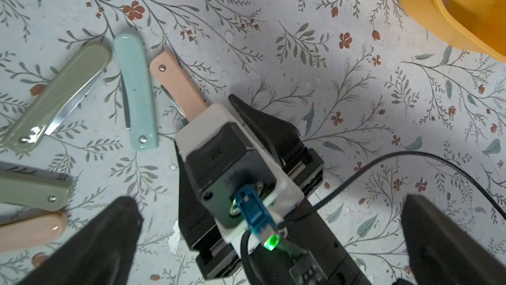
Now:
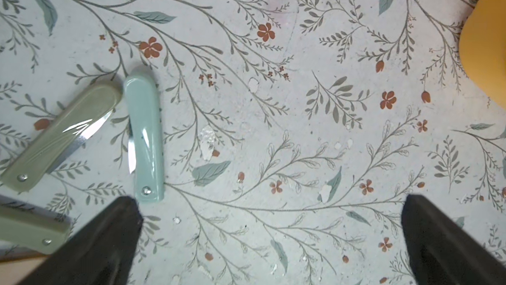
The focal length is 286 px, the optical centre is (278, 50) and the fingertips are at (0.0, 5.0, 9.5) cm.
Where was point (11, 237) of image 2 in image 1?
[16, 199]
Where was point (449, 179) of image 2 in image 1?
[404, 104]
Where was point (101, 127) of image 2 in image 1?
[94, 87]
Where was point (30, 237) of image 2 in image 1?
[35, 196]
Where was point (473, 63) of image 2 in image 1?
[408, 2]
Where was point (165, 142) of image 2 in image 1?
[155, 95]
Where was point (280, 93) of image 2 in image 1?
[253, 42]
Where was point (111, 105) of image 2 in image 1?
[101, 66]
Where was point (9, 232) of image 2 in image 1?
[14, 194]
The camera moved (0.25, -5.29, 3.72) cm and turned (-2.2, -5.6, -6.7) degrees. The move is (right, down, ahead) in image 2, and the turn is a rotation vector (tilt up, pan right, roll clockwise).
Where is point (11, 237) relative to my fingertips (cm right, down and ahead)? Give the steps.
Same point in image 1: (16, 199)
Lens distortion: small
With the camera's turn undone = (16, 199) rotated by (2.2, 5.6, 6.7) degrees = (54, 147)
Shift in y = 147 - 237 = -90 px
Pixels from centre = 147 - 50 = 97 px
Depth = (focal length * move down - pixels from centre * move ahead) / shift = (286 * (-5.29) - 97 * 3.72) / (-90) = (-1512.94 - 360.84) / (-90) = -1873.78 / (-90) = 20.8 cm
Right of the camera ~ -19.4 cm
Down from the camera ~ 12.8 cm
Offset = (right, down, depth) - fingertips = (-19.4, 12.8, 20.8) - (0.0, 5.0, 9.5) = (-19.4, 7.8, 11.3) cm
Between the fingers? no
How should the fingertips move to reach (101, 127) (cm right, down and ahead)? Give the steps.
Same point in image 1: (94, 87)
Lens distortion: small
With the camera's turn undone = (94, 87) rotated by (2.2, 5.6, 6.7) degrees = (129, 55)
Shift in y = 55 - 127 = -72 px
Pixels from centre = 55 - 50 = 5 px
Depth = (focal length * move down - pixels from centre * move ahead) / shift = (286 * (-5.29) - 5 * 3.72) / (-72) = (-1512.94 - 18.6) / (-72) = -1531.54 / (-72) = 21.3 cm
Right of the camera ~ -13.1 cm
Down from the camera ~ 5.4 cm
Offset = (right, down, depth) - fingertips = (-13.1, 5.4, 21.3) - (0.0, 5.0, 9.5) = (-13.1, 0.4, 11.8) cm
Between the fingers? no
